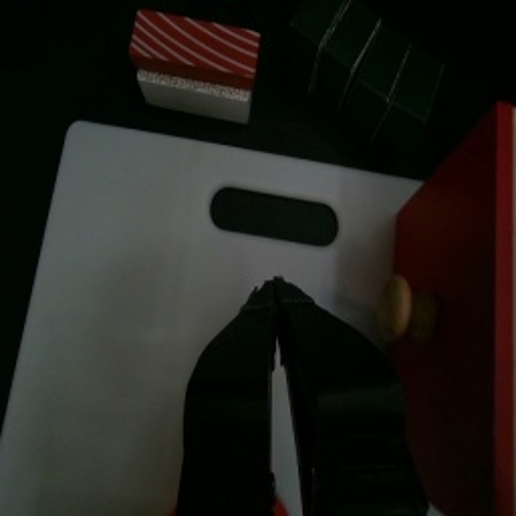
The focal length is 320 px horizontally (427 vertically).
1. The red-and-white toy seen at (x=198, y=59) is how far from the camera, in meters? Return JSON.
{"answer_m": 0.20}
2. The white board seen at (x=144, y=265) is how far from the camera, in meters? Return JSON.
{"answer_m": 0.20}
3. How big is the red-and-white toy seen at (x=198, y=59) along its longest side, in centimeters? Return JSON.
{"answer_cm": 8}
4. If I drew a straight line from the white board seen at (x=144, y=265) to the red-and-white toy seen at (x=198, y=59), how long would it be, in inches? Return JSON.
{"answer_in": 4}
